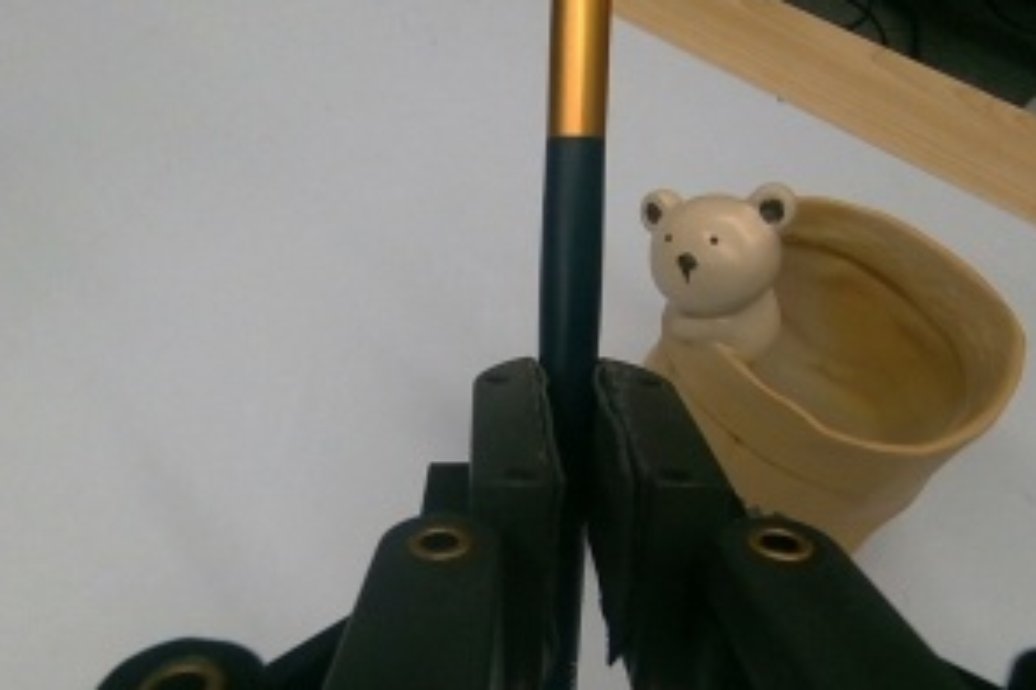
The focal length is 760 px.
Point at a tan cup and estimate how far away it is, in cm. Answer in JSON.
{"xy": [887, 401], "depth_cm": 21.9}
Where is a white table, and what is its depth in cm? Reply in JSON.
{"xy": [117, 253], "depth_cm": 29.5}
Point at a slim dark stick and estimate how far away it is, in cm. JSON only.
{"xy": [572, 288], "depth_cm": 8.5}
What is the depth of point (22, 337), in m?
0.27
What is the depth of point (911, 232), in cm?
18.6
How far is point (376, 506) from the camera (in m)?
0.24
